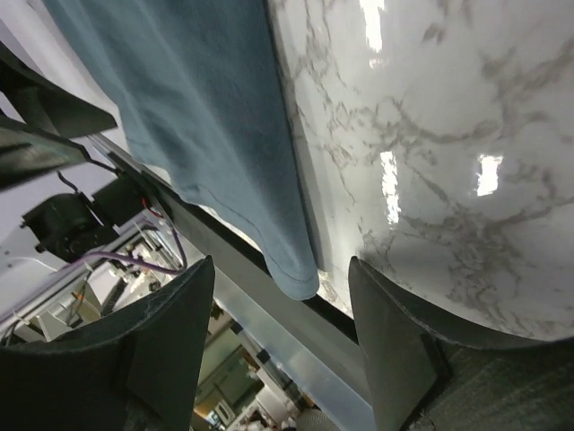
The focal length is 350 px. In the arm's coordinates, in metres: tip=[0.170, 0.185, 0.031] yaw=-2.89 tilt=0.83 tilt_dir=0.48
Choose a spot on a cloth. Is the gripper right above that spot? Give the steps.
Cloth: pixel (186, 67)
Spot straight below the gripper: (321, 228)
Gap right in the image ≈ -0.045 m
Gap up in the image ≈ 0.070 m
Image right, in the arm's axes = (cos(yaw), sin(yaw)) = (cos(-2.89), sin(-2.89)) = (-0.969, -0.249)
Image up, in the arm's axes = (-sin(yaw), cos(yaw)) = (0.249, -0.969)
Move = gap right × image right + gap up × image up = -0.045 × (-0.969, -0.249) + 0.070 × (0.249, -0.969) = (0.061, -0.057) m
Goal = tip + move = (0.170, 0.185) + (0.061, -0.057) = (0.231, 0.128) m
Distance to move = √(0.061² + (-0.057)²) = 0.083 m
Lined up (within 0.02 m)? 0.083 ≥ 0.02, so no
